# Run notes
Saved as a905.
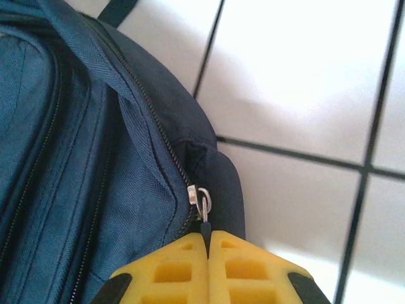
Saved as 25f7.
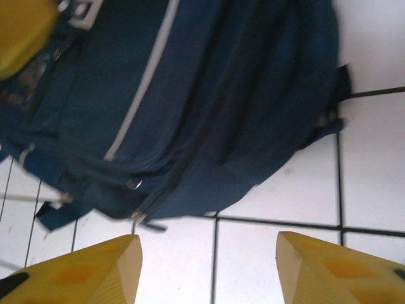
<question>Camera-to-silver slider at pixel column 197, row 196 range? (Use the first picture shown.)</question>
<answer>About 10.1 cm.</answer>
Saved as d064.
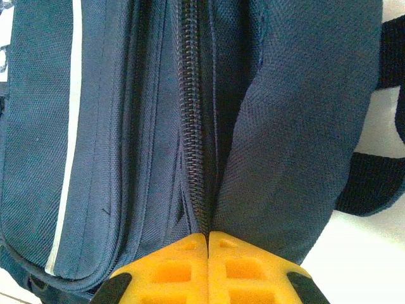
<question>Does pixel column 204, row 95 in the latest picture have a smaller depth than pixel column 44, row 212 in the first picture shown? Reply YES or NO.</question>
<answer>YES.</answer>
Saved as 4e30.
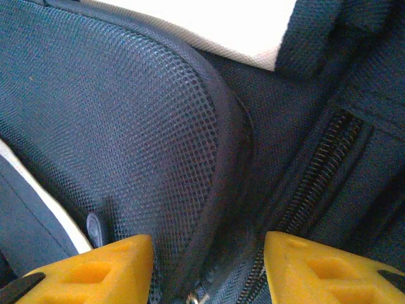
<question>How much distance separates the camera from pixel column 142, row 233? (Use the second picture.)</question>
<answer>About 26.3 cm.</answer>
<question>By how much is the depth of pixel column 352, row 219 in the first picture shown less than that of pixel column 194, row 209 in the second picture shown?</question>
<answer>9.5 cm.</answer>
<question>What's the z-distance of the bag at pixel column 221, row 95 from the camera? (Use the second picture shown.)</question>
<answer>About 17.5 cm.</answer>
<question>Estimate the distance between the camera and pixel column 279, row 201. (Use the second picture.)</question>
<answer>About 20.2 cm.</answer>
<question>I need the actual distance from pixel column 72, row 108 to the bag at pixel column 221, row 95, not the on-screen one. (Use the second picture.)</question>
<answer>About 18.2 cm.</answer>
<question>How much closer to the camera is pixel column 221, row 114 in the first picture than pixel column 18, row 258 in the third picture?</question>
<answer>3.1 cm.</answer>
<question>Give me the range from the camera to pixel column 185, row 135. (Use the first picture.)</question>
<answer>About 11.9 cm.</answer>
